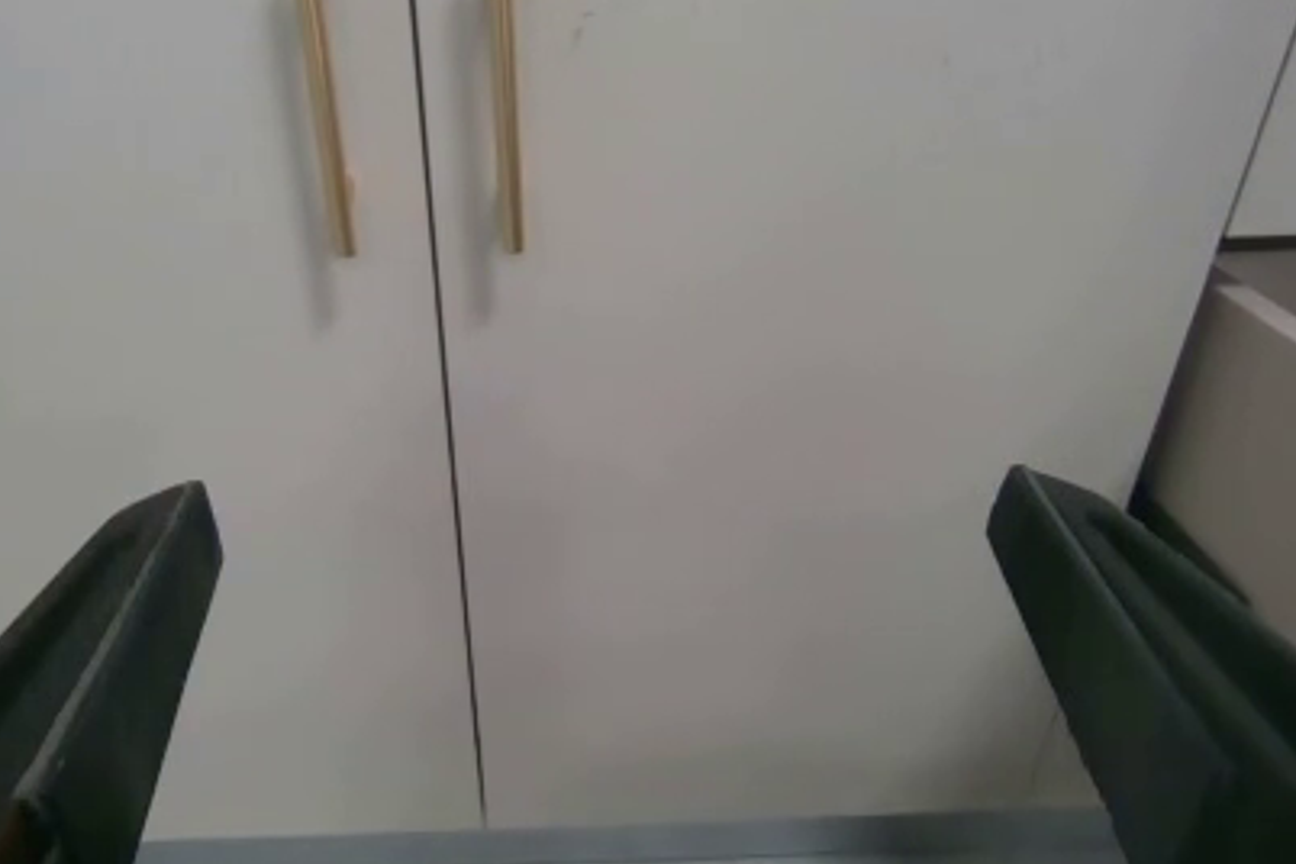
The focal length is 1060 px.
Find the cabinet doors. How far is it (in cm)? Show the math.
Position in the image: (797, 385)
Endpoints: (452, 394), (1162, 394)
Span in pixels = 1162 - 452 = 710 px
Actual span: about 39.5 cm
Distance = focal length * actual span / span in pixels = 1060 * 39.5 / 710 = 59.0 cm
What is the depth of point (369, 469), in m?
0.60
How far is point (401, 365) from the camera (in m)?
0.57
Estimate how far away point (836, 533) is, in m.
0.63
